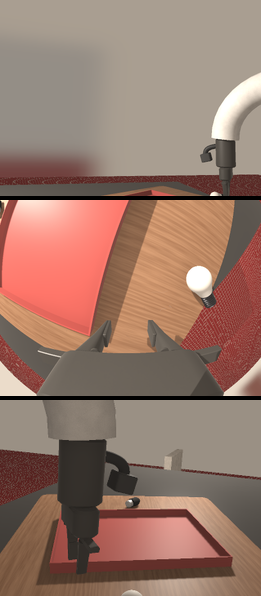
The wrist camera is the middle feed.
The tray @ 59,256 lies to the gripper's left.
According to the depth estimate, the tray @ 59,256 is 112 millimeters from the camera.
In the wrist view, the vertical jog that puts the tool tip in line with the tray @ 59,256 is 70 millimeters up.
